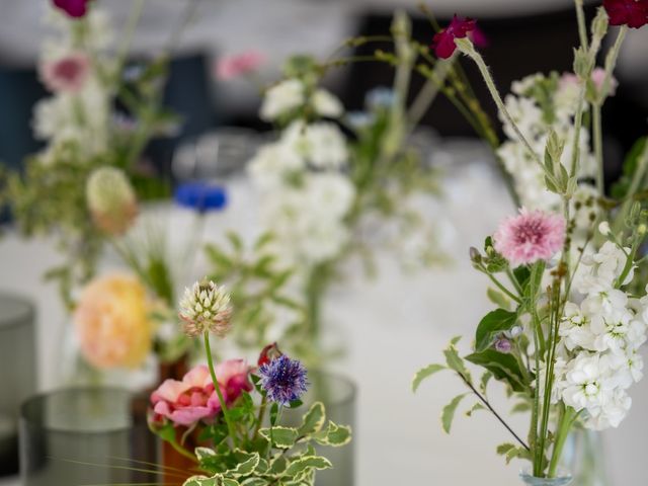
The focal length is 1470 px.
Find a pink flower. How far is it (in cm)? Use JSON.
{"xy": [199, 393], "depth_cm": 75.7}
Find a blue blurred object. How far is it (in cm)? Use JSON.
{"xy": [200, 196], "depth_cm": 104.3}
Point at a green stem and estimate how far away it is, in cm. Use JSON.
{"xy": [495, 93], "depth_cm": 70.2}
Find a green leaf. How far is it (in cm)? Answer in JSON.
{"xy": [500, 368], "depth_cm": 77.1}
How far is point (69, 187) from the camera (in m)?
1.16
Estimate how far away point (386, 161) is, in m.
1.31
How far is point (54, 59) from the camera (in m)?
1.20
